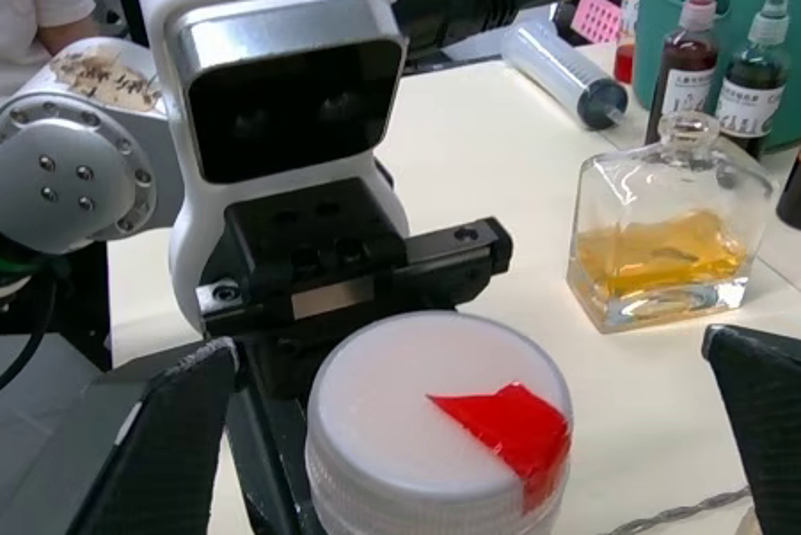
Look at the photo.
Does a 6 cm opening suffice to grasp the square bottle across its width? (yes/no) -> No
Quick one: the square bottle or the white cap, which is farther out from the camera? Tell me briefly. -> The square bottle, I'd say.
